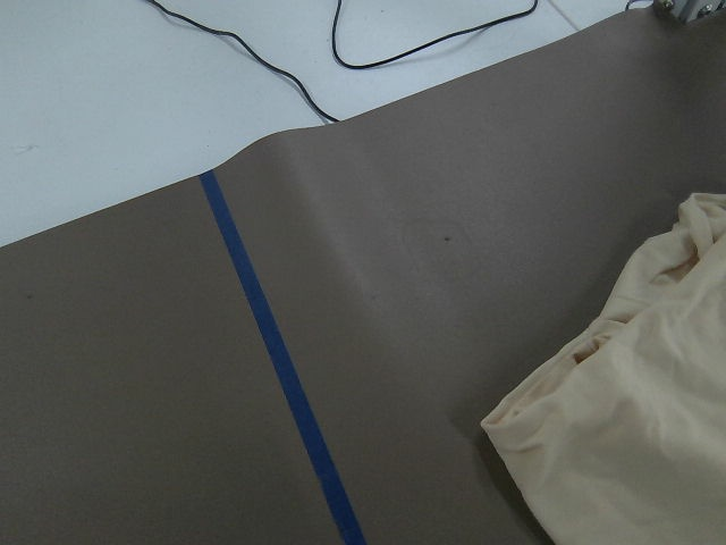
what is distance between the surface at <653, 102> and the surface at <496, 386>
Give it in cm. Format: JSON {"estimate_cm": 24}
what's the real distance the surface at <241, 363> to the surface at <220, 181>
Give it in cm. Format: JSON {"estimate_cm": 13}
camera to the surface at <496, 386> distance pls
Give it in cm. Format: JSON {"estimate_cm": 28}
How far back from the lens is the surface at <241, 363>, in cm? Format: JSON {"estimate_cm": 29}
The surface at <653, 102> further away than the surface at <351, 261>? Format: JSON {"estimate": true}
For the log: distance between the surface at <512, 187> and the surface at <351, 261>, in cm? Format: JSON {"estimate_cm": 12}
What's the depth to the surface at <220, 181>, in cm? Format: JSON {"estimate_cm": 35}
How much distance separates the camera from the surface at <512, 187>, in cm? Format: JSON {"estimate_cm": 34}
